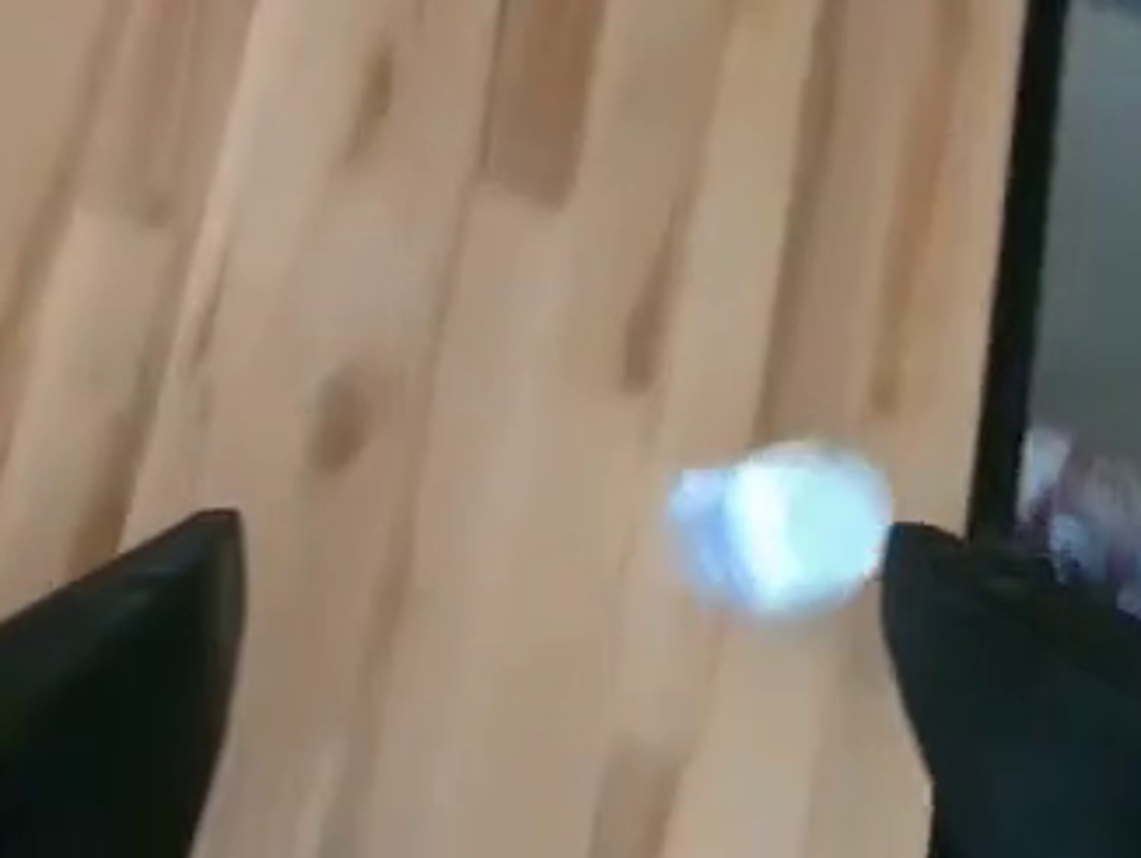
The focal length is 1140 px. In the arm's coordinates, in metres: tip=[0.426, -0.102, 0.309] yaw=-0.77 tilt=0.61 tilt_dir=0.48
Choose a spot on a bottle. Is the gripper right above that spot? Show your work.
Bottle: pixel (785, 520)
Going straight down, the gripper lands at: (328, 626)
Gap right in the picture ≈ 0.137 m
Gap up in the picture ≈ 0.031 m
Picture right, in the arm's axes = (cos(yaw), sin(yaw)) = (cos(-0.77), sin(-0.77)) = (0.718, -0.696)
Picture up, in the arm's axes = (-sin(yaw), cos(yaw)) = (0.696, 0.718)
Move = gap right × picture right + gap up × picture up = 0.137 × (0.718, -0.696) + 0.031 × (0.696, 0.718) = (0.120, -0.073) m
Goal = tip + move = (0.426, -0.102) + (0.120, -0.073) = (0.546, -0.175) m
Length of the move = √(0.120² + (-0.073)²) = 0.140 m
Lined up (within 0.02 m)? 0.140 ≥ 0.02, so no
